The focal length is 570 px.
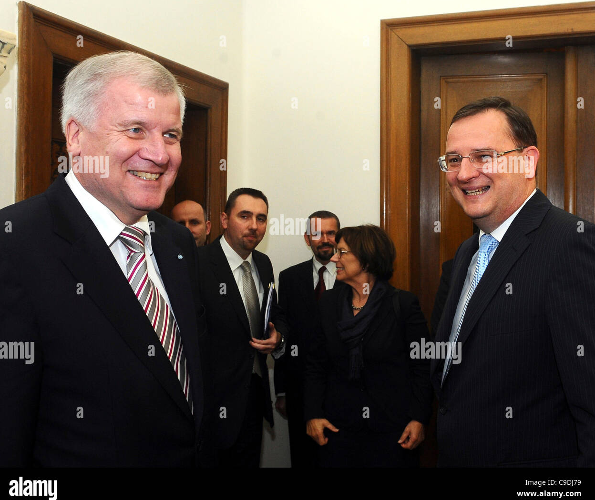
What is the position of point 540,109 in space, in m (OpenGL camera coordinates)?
(1.50, 0.87, -3.50)

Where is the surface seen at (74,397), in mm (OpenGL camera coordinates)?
(-464, -308, -1174)

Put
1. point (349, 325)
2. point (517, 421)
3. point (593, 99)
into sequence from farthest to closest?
point (593, 99) → point (349, 325) → point (517, 421)

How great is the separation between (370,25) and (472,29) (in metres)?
0.63

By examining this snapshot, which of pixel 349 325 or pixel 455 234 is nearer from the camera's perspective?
pixel 349 325

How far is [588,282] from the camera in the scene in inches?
52.4

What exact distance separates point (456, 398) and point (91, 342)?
100 cm

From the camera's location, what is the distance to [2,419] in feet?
3.53

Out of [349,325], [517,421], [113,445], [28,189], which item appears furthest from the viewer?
[349,325]

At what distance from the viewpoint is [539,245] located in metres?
1.47

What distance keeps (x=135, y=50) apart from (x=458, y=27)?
1905mm

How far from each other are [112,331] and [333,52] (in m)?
2.94

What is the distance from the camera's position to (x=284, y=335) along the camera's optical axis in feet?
10.3

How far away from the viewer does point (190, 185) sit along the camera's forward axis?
3596 millimetres

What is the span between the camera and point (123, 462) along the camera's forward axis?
1214mm

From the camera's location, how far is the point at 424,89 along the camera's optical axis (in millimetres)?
3680

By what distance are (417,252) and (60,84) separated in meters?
2.29

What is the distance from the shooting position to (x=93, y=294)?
121 centimetres

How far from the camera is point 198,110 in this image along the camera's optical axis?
11.7ft

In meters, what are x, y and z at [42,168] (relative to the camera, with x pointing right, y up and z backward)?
(-1.05, 0.33, -2.32)

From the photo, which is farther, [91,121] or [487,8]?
[487,8]

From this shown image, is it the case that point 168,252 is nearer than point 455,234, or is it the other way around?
point 168,252

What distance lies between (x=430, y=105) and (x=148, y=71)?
8.81ft
